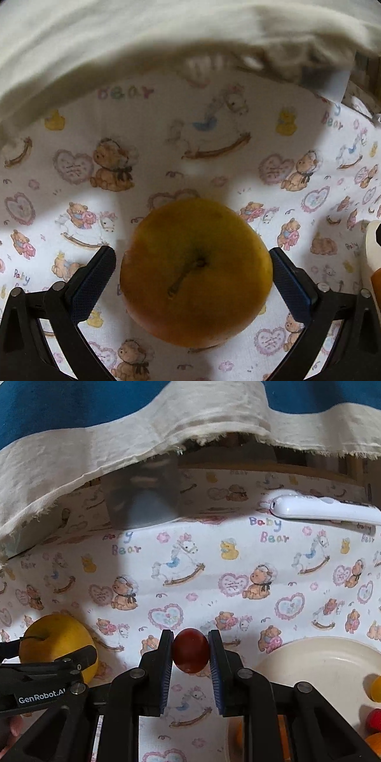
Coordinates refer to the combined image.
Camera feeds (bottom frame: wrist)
how far away is the small dark red tomato at (191, 650) from the camera in this shot Somewhere near 0.102 m.
Report the depth value at the cream plate at (319, 657). It's roughly 0.160 m from the lens.
Estimate the camera's range to the white remote at (327, 510). The camera is 0.148 m from the white remote at (327, 510).
how about the spot at (123, 566), is it farther than 0.07 m from the camera yes
Has the spot at (195, 645) got more than 0.22 m of space between it and the camera? no
Depth estimate for the spot at (270, 604), please. 0.191 m or so.
Depth to the spot at (239, 668), please. Somewhere near 0.082 m.
